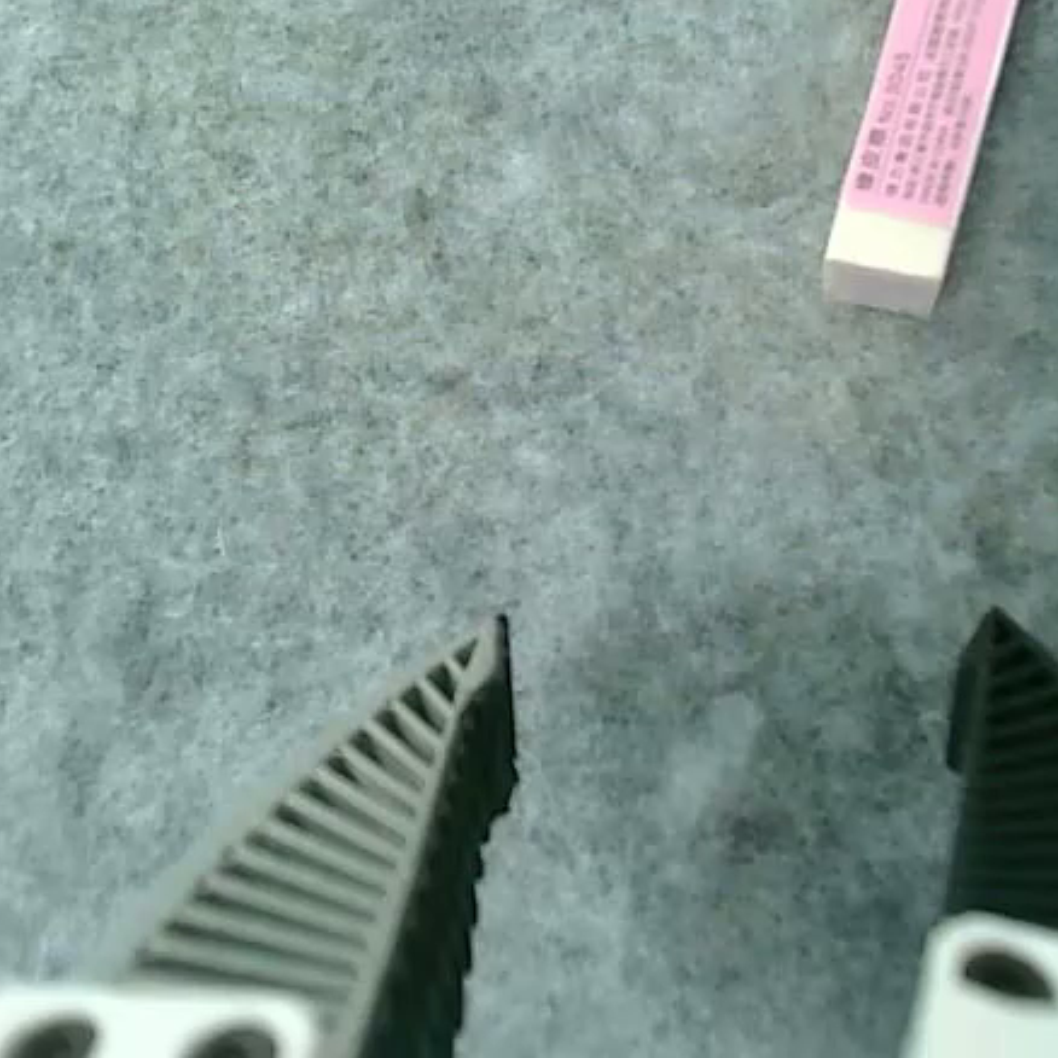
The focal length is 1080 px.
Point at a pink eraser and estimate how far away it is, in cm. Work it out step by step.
Position in the image: (936, 90)
Edges: (872, 81), (989, 113)
Size in pixels = sqrt((989 - 872)^2 + (113 - 81)^2) = 121 px
Physical size ≈ 1.5 cm
Depth = focal length * physical size / size in pixels = 1080 * 1.5 / 121 = 13.4 cm
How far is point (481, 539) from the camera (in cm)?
15.0
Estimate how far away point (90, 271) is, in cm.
17.0
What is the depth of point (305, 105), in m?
0.17
